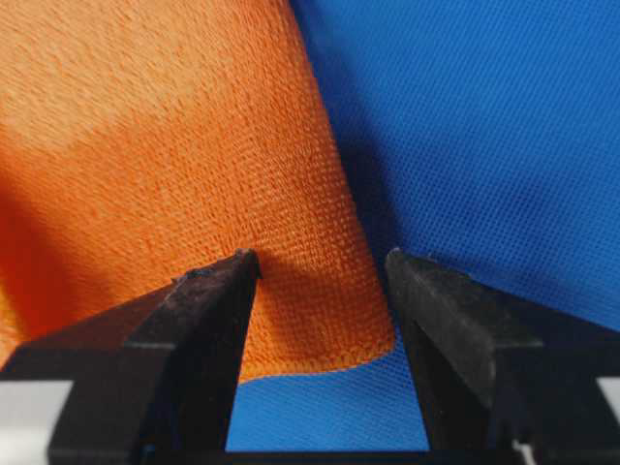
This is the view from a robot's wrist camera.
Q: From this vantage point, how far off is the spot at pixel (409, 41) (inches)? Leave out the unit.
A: 6.5
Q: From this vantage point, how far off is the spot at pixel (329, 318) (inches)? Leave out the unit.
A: 6.6
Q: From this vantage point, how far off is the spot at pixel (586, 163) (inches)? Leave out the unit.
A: 6.1
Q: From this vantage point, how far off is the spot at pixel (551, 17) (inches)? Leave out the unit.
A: 6.2
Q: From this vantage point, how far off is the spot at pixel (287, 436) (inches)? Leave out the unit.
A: 6.8
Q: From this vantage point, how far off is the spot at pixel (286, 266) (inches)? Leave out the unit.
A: 6.6
